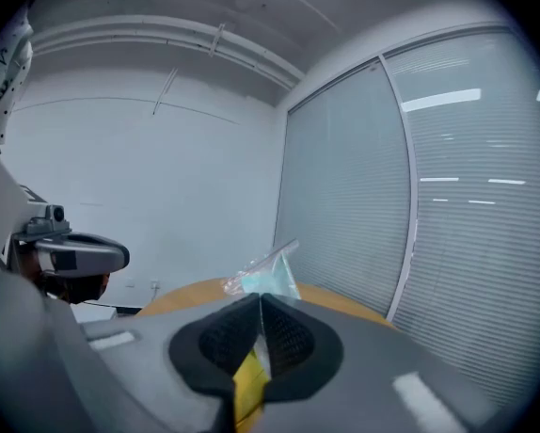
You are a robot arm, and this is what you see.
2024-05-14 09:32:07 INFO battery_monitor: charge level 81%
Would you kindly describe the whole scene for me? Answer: The view is a wide, fisheye-like shot from a gripper, with its black jaws at the bottom and something yellow between them. Beyond them are a grey surface with white markings, a wooden tabletop edge and a clear plastic bag with something pale blue in it. Robotic equipment is on the left, a plain white wall is behind, and tall glass panels with blinds are on the right.
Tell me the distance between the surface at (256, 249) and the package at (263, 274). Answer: 58.5 in
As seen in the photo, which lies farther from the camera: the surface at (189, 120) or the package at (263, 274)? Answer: the surface at (189, 120)
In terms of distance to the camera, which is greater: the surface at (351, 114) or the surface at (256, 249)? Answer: the surface at (256, 249)
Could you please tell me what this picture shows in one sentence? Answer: A black robotic gripper is held over a grey surface with a clear plastic bag ahead of it, in a room with white walls and large glass panels.
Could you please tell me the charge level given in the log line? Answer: 81%
